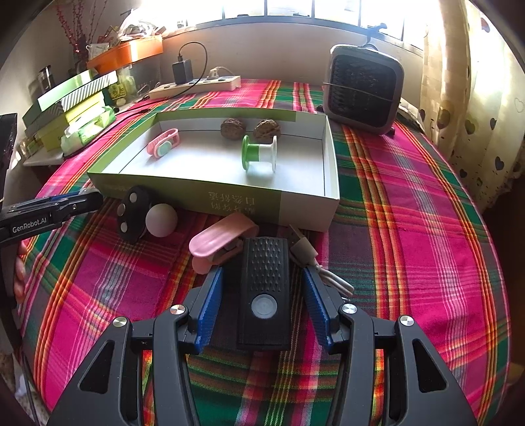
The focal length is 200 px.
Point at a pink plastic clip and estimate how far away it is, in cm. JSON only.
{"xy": [217, 243], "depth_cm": 11.5}
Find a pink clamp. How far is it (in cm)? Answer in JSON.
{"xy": [161, 145], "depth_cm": 20.4}
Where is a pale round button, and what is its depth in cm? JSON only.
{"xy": [263, 305], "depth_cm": 9.3}
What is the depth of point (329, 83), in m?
0.231
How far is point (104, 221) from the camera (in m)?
0.155
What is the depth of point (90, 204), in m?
0.144
